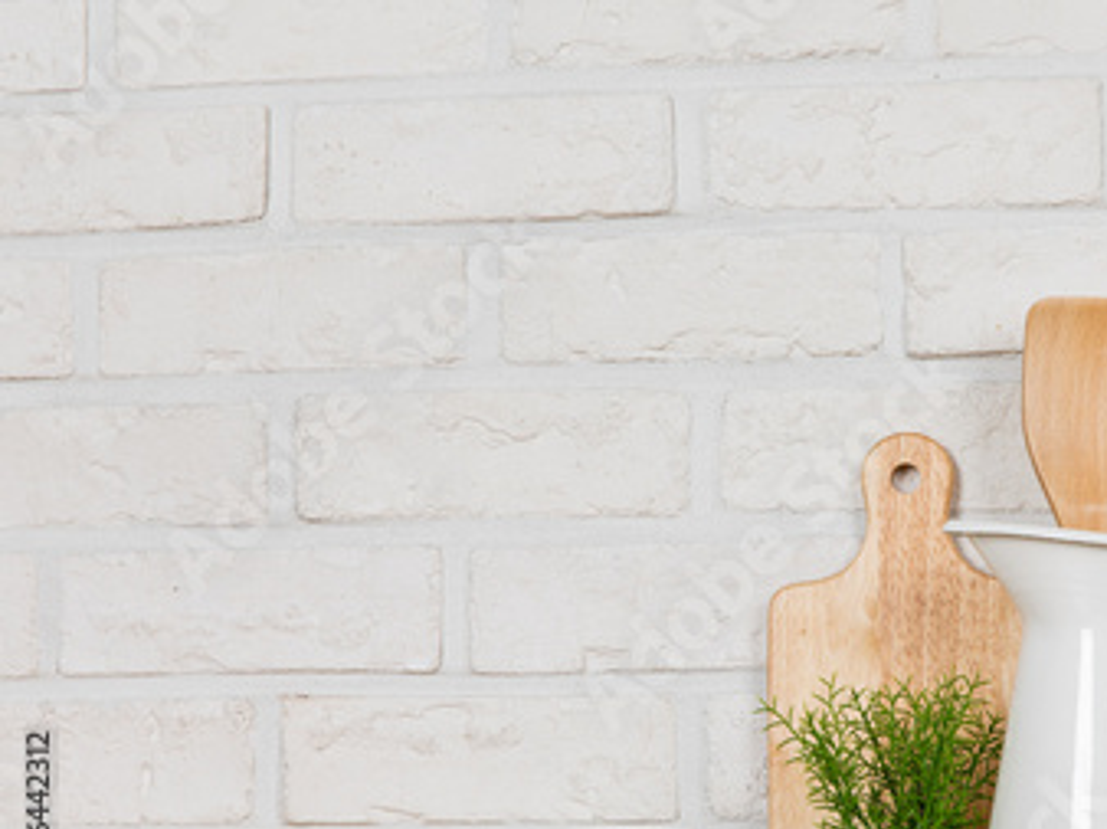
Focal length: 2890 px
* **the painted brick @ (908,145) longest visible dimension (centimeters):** 21
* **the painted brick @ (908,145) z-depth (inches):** 63
